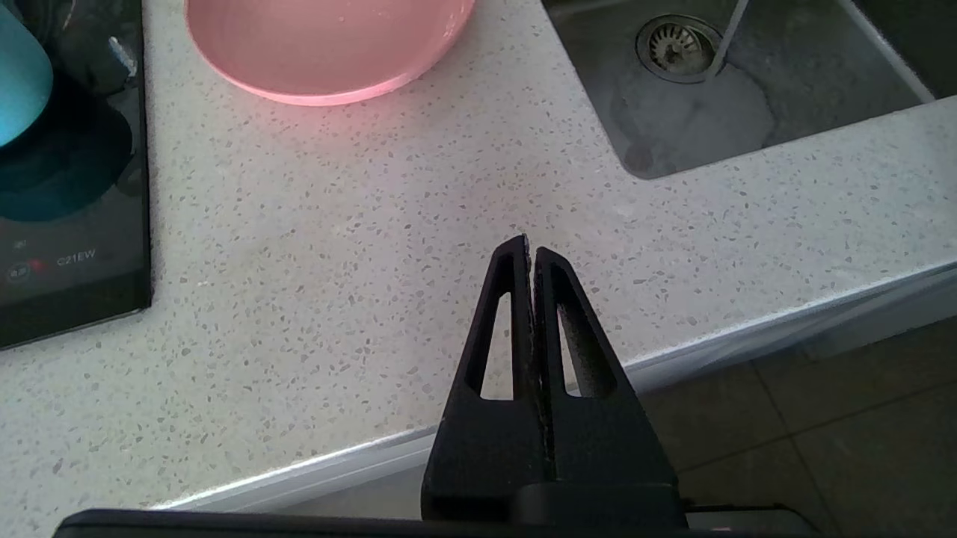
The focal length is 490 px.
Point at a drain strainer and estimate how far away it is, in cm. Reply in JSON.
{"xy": [676, 43], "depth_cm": 62.6}
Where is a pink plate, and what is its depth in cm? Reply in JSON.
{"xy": [317, 53], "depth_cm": 33.7}
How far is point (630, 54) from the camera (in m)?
0.63
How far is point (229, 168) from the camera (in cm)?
30.4
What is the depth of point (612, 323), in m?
0.26
